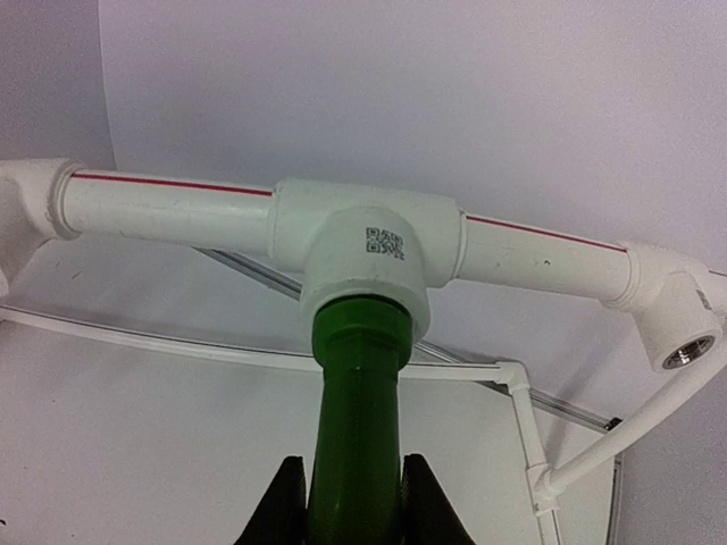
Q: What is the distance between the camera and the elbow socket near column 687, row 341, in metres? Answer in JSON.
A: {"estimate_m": 0.122}
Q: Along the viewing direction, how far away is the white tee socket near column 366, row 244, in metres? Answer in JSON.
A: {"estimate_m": 0.113}
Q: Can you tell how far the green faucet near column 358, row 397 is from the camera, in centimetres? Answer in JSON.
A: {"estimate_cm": 8.7}
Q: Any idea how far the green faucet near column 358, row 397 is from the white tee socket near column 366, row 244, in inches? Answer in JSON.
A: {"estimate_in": 1.8}
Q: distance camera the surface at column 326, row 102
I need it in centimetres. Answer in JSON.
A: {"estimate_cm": 46.2}
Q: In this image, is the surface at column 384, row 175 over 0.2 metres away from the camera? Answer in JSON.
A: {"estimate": true}
